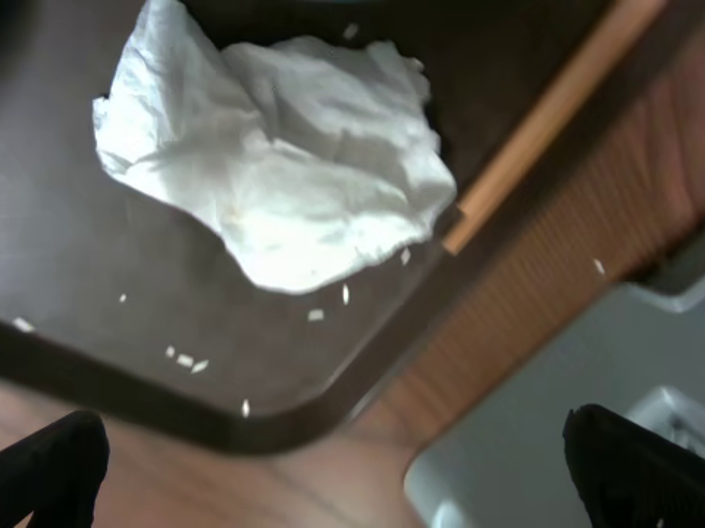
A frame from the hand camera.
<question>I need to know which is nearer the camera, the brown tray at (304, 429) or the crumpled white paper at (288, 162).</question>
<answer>The crumpled white paper.</answer>
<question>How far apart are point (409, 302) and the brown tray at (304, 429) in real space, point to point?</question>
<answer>0.074 m.</answer>
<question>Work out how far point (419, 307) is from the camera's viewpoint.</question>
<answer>0.214 m.</answer>
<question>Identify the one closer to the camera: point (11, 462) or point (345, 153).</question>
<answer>Point (11, 462).</answer>
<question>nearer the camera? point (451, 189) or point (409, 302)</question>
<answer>Point (451, 189).</answer>
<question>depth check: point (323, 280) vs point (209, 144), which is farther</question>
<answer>Point (323, 280).</answer>
